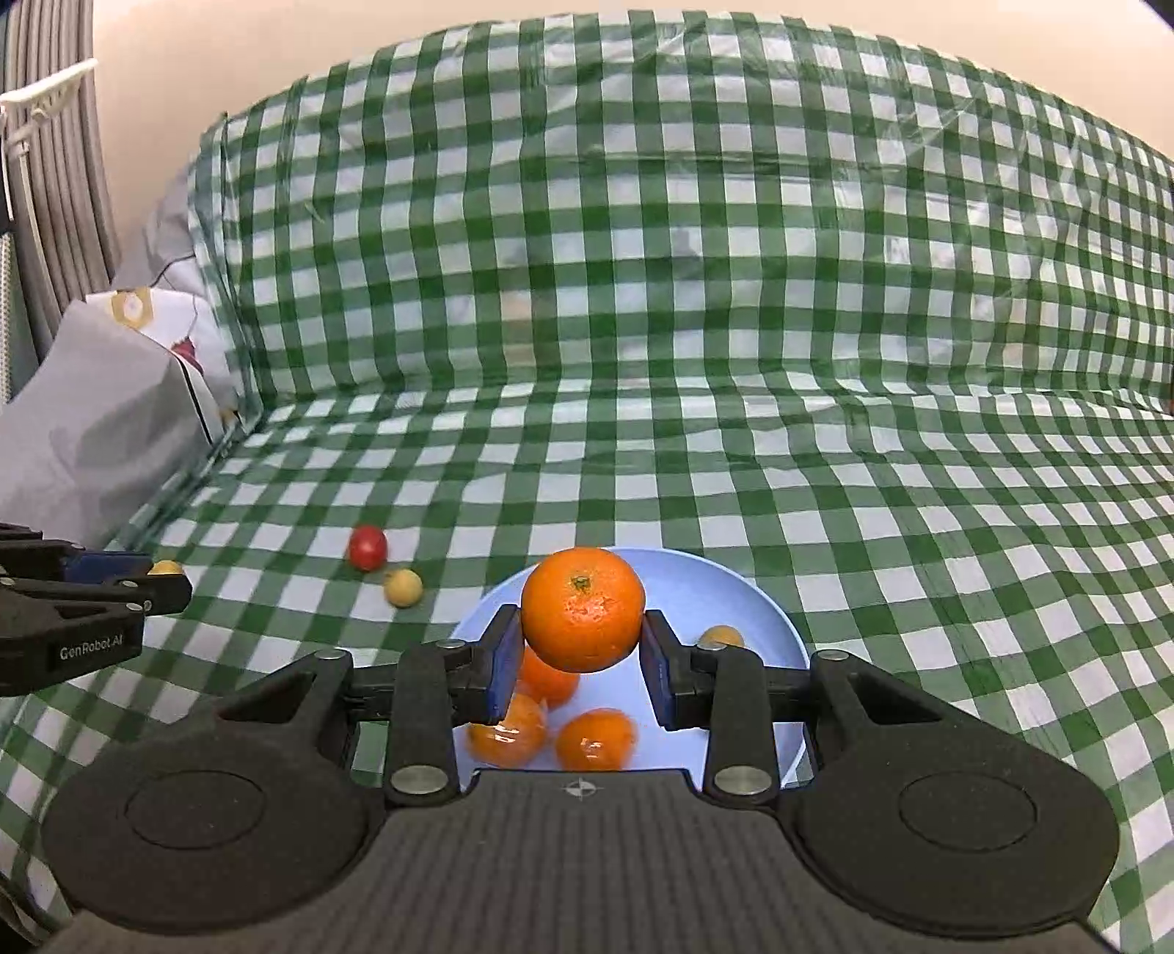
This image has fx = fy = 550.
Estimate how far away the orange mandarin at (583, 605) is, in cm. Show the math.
Actual span ~ 3.4 cm
Edges: (583, 547), (583, 674)
Span in pixels = 674 - 547 = 127 px
Distance = focal length * actual span / span in pixels = 550 * 3.4 / 127 = 14.7 cm
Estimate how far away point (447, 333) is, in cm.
58.1
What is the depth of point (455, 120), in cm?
48.6
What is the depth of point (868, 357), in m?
0.560
